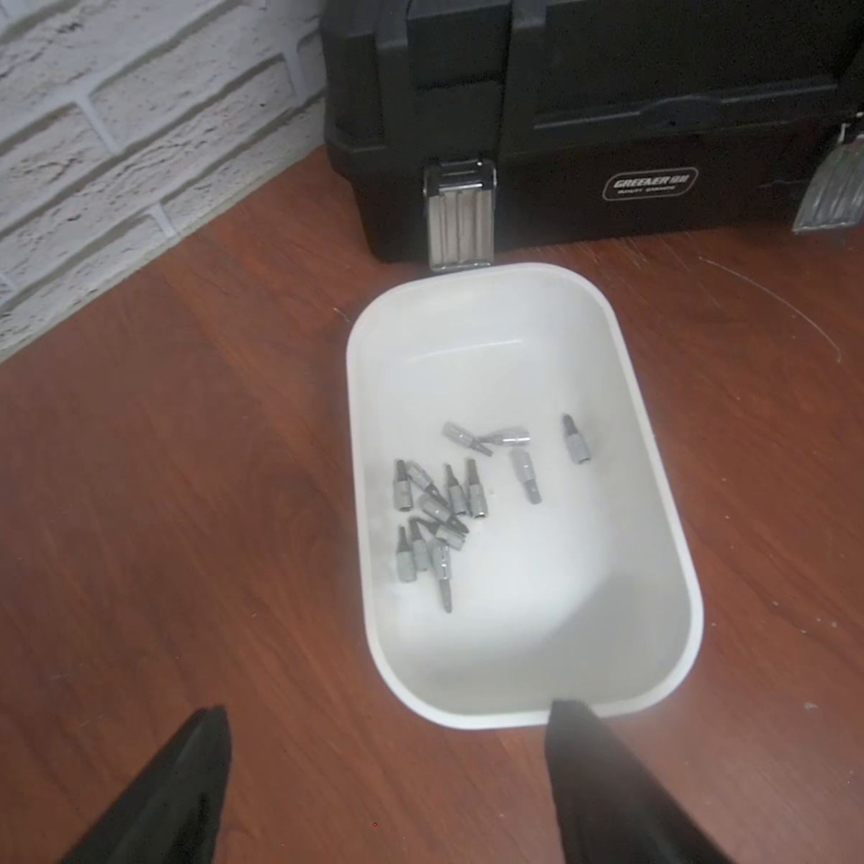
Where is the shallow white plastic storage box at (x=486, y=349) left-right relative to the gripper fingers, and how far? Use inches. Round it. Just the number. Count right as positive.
3
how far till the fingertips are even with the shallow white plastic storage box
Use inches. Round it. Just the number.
11
